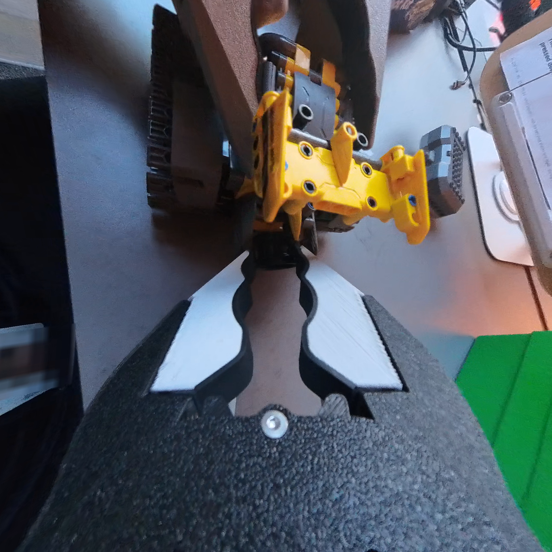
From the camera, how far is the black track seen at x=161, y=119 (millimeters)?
approx. 125 mm
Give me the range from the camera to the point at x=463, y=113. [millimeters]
approx. 385 mm
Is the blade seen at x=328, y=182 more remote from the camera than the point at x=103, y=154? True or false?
false
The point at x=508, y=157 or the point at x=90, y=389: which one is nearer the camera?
the point at x=90, y=389
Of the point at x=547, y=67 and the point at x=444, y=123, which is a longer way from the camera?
the point at x=444, y=123
